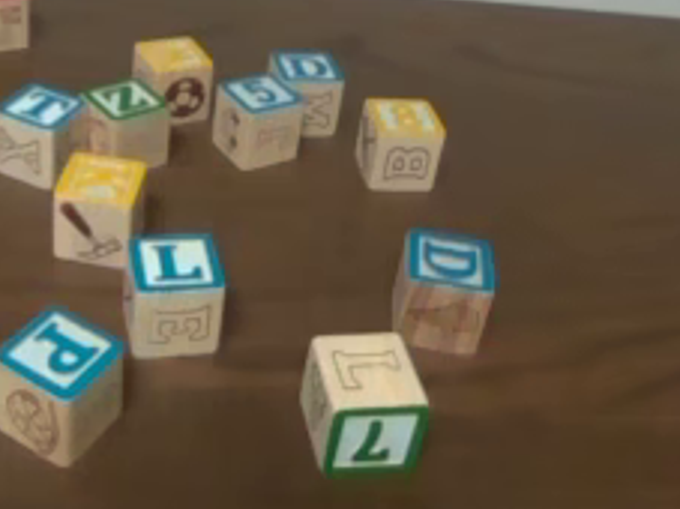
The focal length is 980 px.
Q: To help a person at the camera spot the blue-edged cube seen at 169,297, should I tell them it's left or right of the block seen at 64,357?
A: Right
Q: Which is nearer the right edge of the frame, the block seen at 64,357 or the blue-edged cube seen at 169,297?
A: The blue-edged cube
